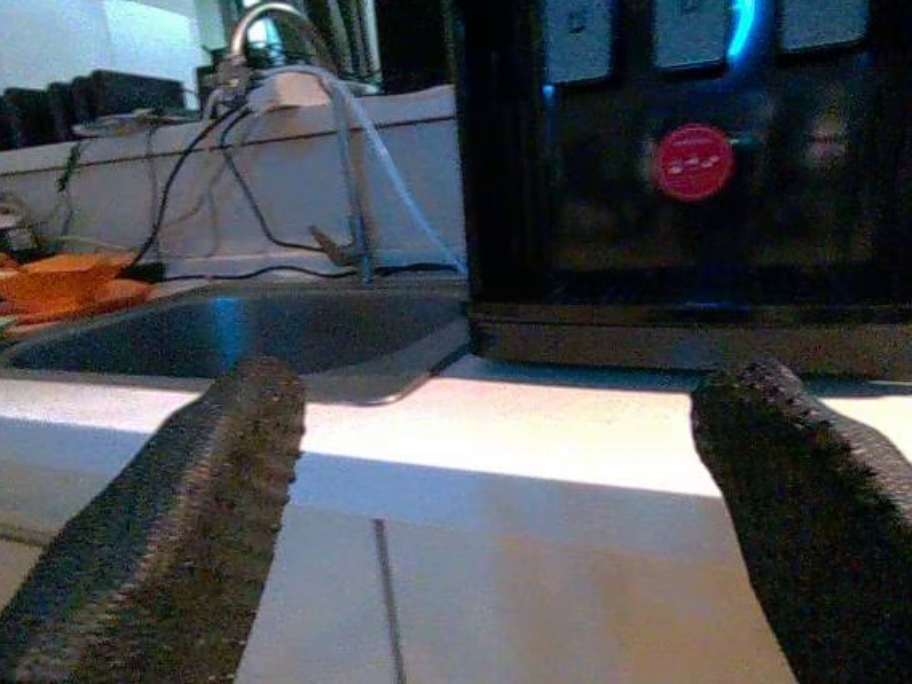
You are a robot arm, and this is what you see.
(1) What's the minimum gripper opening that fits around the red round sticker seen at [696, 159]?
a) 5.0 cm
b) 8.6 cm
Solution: a
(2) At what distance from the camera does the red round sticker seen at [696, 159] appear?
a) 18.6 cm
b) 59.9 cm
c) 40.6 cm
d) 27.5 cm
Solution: c
